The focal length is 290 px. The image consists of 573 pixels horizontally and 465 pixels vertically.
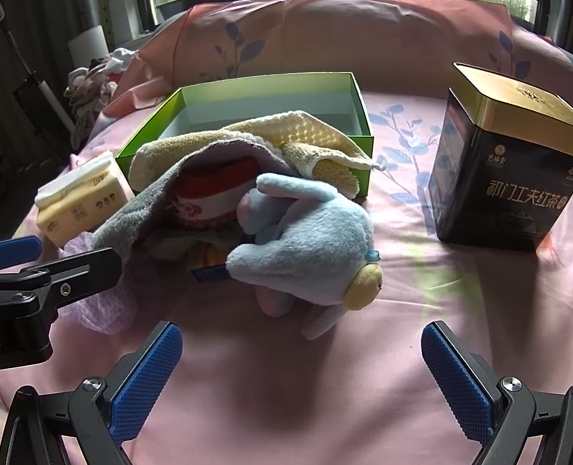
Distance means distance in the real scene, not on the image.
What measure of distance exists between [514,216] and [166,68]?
2.387 feet

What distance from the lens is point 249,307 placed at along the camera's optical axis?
0.699ft

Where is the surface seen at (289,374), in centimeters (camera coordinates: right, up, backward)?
(0.1, -9.5, -17.4)

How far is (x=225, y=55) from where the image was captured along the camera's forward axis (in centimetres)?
54.2

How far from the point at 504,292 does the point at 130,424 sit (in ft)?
0.88

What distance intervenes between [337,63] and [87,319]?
1.914ft

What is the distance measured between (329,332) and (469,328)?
110 mm

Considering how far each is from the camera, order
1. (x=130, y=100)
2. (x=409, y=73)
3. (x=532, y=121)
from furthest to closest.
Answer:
1. (x=130, y=100)
2. (x=409, y=73)
3. (x=532, y=121)

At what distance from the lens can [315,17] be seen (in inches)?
18.39

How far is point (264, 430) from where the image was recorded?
5.86 inches

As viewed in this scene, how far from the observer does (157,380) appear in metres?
0.09

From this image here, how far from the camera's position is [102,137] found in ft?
1.54

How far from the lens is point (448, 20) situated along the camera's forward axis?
40.6cm

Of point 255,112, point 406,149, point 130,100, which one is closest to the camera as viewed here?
point 406,149

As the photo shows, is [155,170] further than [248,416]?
Yes

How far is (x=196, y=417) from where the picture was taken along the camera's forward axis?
0.16 m

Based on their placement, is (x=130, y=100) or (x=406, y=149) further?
(x=130, y=100)

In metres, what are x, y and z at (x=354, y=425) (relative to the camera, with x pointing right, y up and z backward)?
(0.041, -0.120, -0.145)

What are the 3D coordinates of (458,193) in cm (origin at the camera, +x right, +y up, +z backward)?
(14.0, 3.3, -20.2)

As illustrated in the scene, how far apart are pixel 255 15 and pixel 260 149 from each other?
0.51 m

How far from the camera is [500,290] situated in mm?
192

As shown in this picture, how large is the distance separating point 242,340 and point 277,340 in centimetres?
2.6

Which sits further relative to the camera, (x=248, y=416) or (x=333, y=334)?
(x=333, y=334)
